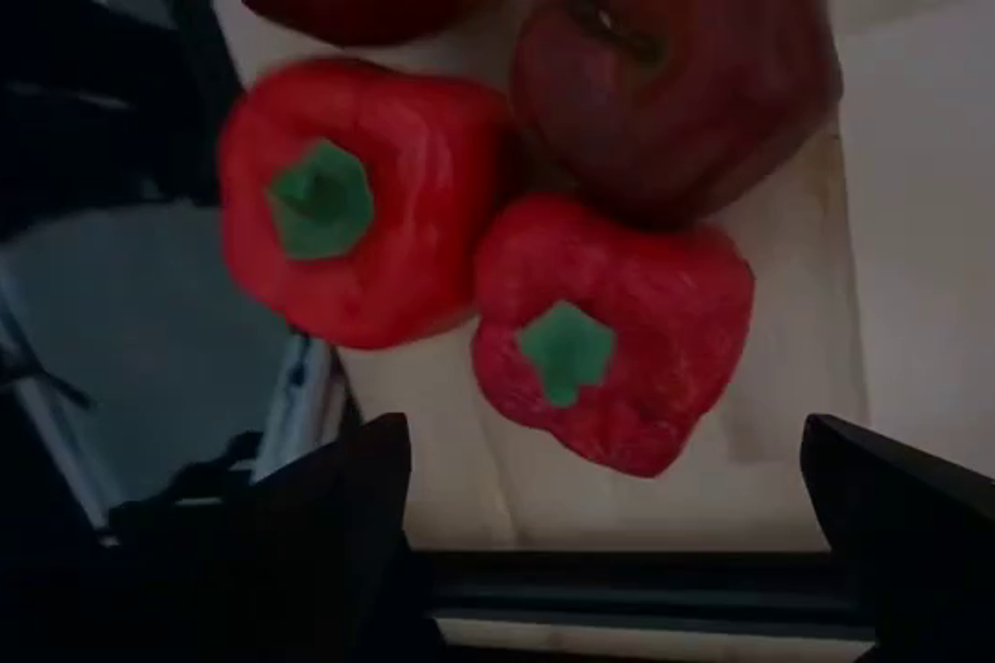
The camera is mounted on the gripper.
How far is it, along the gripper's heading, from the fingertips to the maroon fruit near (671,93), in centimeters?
1.6
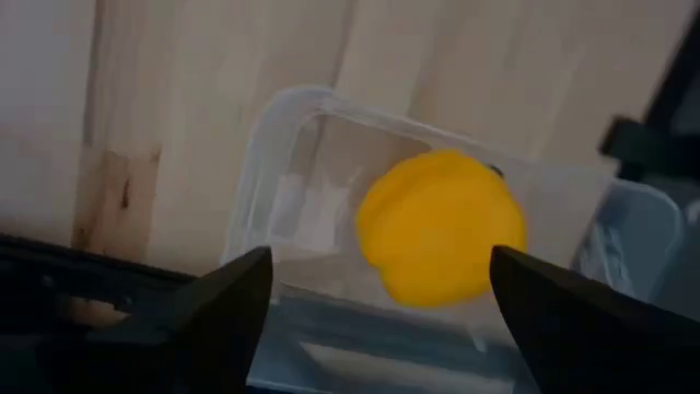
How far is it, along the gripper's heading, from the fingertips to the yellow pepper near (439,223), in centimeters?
5.8
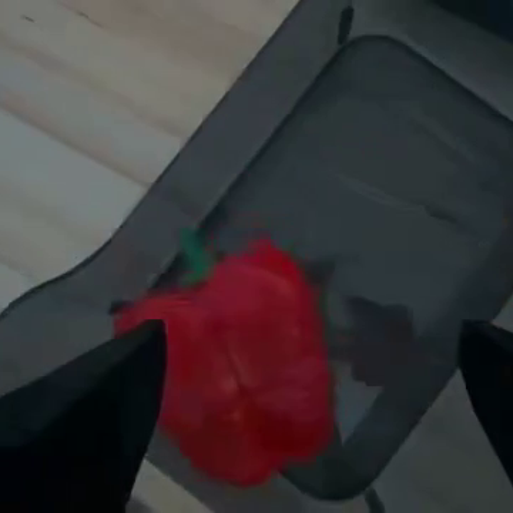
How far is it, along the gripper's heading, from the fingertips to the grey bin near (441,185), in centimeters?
9.7
